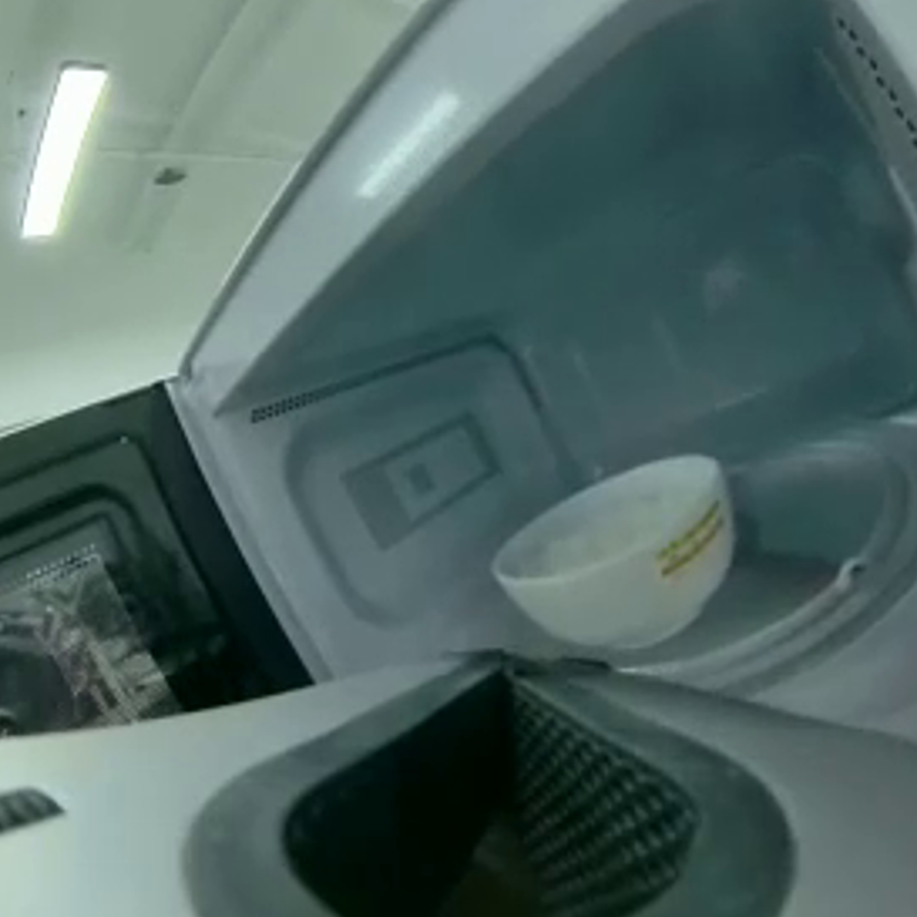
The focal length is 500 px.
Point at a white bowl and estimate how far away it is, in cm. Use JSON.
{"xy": [623, 565], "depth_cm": 15.2}
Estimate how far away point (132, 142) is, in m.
2.731
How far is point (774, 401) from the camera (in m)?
0.341
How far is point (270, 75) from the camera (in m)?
2.812
